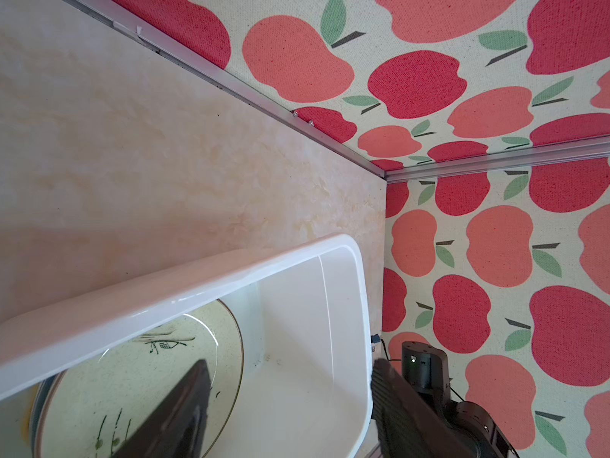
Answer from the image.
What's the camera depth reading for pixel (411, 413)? 0.070m.
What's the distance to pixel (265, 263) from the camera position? Somewhere near 0.188m.
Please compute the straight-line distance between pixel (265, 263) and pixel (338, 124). Roughly 0.449m in a straight line.
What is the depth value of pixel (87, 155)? I'd estimate 0.244m.
